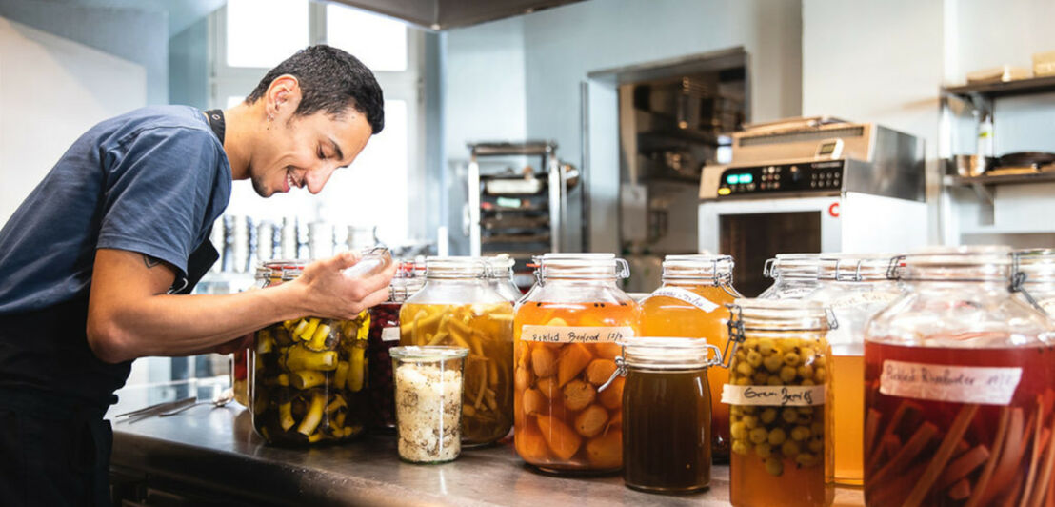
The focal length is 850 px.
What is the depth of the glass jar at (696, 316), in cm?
107.8
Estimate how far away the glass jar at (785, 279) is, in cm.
107.2
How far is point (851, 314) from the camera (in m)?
0.93
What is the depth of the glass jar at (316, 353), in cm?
117.6
